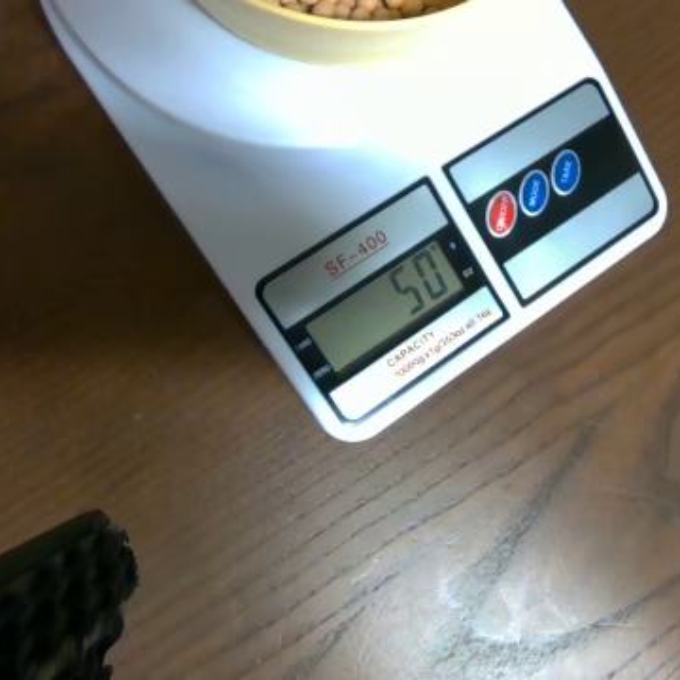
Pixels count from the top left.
Hey, is the hand aimed at the scale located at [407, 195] to within about 1 centimeter?
(a) Yes
(b) No
b

What is the depth gap between the gripper fingertips and the scale, along the approach direction only?
(a) 5.4 centimeters
(b) 12.6 centimeters
(c) 8.3 centimeters
b

